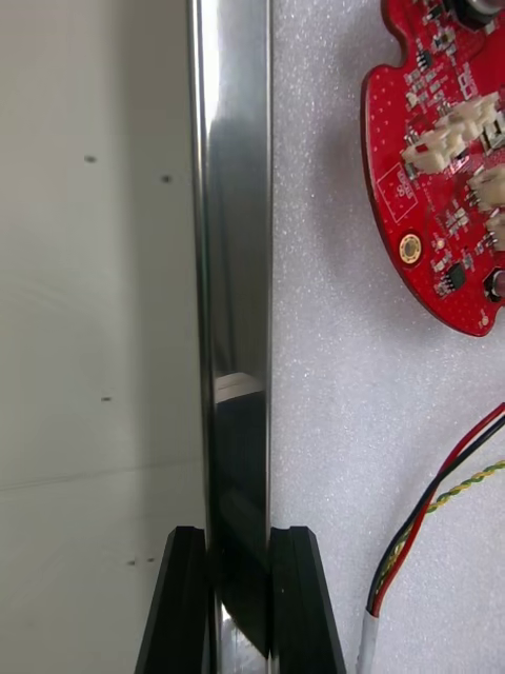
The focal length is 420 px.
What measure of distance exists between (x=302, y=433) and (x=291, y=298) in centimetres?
4.8

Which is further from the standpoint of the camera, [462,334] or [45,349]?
[462,334]

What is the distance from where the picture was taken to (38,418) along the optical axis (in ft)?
0.398

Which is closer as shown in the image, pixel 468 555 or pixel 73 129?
pixel 73 129

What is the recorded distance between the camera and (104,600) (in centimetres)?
14.3

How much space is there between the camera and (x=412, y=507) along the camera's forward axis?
165 millimetres

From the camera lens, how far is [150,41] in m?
0.103

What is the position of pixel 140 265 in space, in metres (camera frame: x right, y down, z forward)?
(-0.029, -0.020, 0.116)

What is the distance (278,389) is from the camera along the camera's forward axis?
0.453 ft

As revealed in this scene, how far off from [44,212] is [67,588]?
122 mm

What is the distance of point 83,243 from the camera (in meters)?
0.111

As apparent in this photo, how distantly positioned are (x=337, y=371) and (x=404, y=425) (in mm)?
37

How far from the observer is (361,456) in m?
0.153

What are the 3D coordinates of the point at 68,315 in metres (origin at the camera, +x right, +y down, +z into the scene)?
(-0.049, -0.006, 0.115)

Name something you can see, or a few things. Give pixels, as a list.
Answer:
- board [447, 199]

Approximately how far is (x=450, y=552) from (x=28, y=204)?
0.205m

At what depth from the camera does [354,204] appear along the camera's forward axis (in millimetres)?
128
